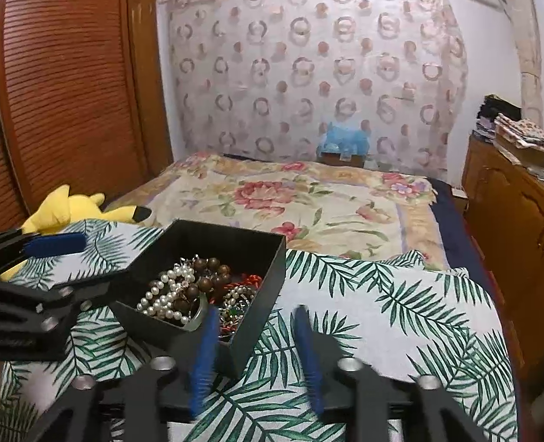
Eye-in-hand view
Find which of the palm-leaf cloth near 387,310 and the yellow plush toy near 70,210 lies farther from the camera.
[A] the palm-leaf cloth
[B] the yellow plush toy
[B]
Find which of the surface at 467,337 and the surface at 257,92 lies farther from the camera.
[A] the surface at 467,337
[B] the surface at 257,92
[B]
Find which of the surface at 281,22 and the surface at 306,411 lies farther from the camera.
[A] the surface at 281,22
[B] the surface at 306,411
[A]
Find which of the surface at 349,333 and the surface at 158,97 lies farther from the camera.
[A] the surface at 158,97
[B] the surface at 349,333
[A]
